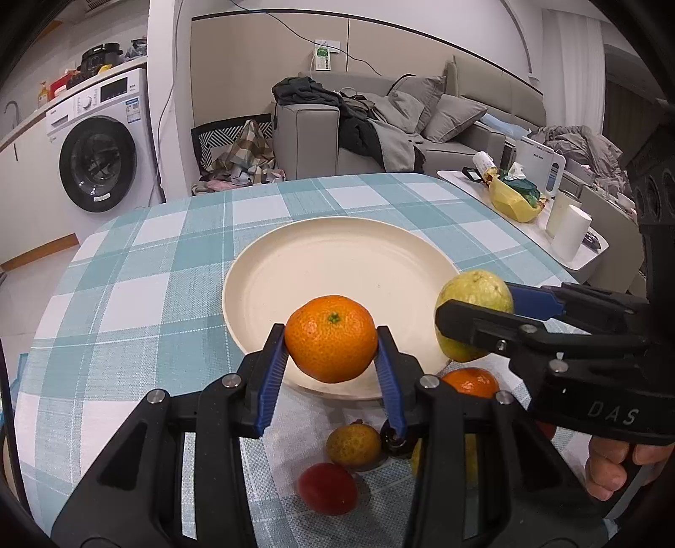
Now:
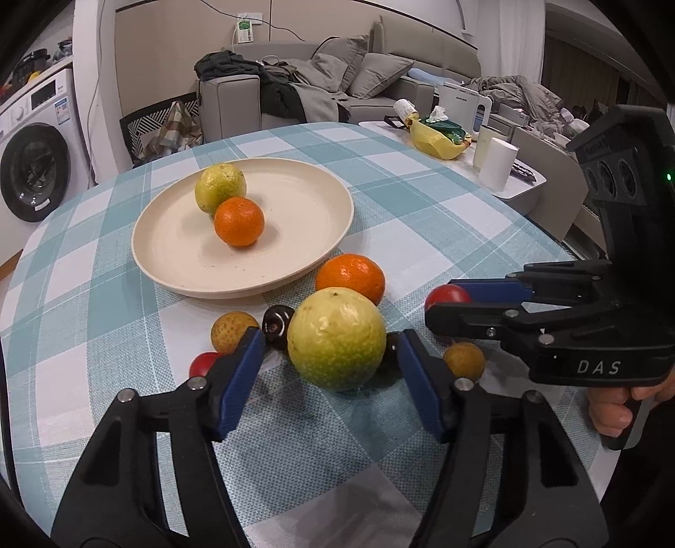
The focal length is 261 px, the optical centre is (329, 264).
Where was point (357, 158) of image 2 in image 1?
[453, 226]
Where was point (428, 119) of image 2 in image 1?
[507, 176]
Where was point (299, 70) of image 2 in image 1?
[377, 106]
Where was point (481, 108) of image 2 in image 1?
[555, 166]
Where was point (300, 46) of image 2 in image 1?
[376, 80]
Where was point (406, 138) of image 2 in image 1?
[483, 193]
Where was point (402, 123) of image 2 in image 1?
[479, 176]
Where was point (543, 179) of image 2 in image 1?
[606, 245]
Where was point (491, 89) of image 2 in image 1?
[557, 140]
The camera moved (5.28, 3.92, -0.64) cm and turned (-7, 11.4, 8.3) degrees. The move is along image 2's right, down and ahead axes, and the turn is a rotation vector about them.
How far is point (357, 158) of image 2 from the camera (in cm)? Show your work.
Same point in image 1: (453, 226)
Lens distortion: too large to triangulate
Depth by eye: about 35.8 cm
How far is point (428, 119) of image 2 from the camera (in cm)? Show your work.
Same point in image 1: (507, 176)
Lens distortion: too large to triangulate
Depth by eye: about 67.5 cm
